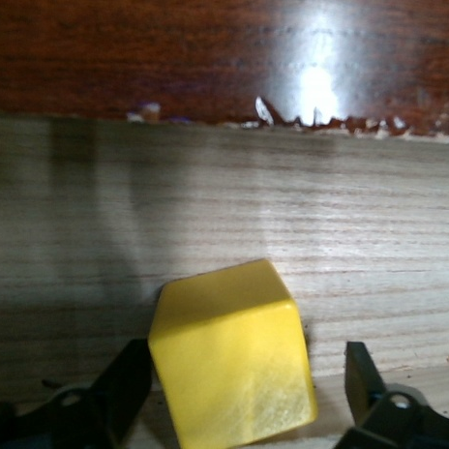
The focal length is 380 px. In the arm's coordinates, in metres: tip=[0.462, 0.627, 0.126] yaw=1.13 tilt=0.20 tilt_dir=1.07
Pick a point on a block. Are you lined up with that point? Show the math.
Block: pixel (230, 356)
Spot straight below the gripper: (251, 354)
Offset right in the picture ~ -0.012 m
Offset up in the picture ~ 0.019 m
Picture right, in the arm's axes = (cos(yaw), sin(yaw)) = (cos(1.13), sin(1.13)) = (0.427, 0.904)
Picture up, in the arm's axes = (-sin(yaw), cos(yaw)) = (-0.904, 0.427)
Move = offset right * picture right + offset up * picture up = -0.012 * (0.427, 0.904) + 0.019 * (-0.904, 0.427) = (-0.022, -0.003) m
Target = tip + move = (0.462, 0.627) + (-0.022, -0.003) = (0.440, 0.624) m
Length of the move = sqrt((-0.022)**2 + (-0.003)**2) = 0.022 m
Lined up (within 0.02 m)? 0.022 >= 0.02, so no
